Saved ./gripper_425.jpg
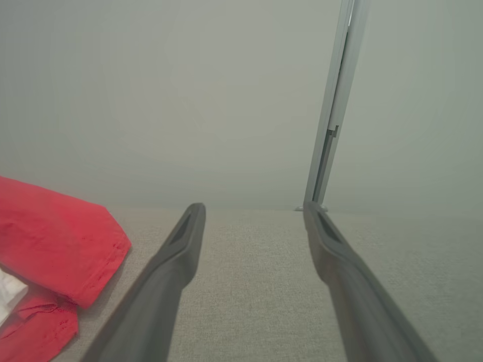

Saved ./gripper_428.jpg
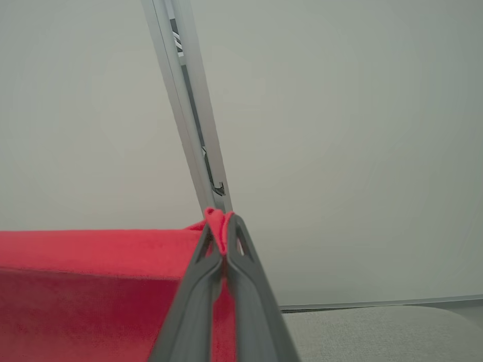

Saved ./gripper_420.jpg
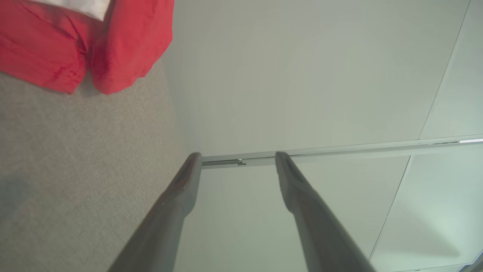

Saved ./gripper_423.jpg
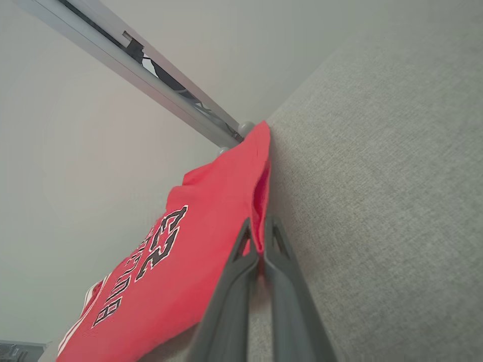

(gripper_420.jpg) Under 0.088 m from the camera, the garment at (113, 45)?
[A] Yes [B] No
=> [B]
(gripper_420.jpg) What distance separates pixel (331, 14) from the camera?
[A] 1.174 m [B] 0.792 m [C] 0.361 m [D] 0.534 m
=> [D]
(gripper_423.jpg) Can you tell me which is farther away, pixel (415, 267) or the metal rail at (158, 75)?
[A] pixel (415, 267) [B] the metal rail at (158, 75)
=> [B]
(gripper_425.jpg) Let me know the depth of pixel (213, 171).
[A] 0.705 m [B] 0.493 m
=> [A]
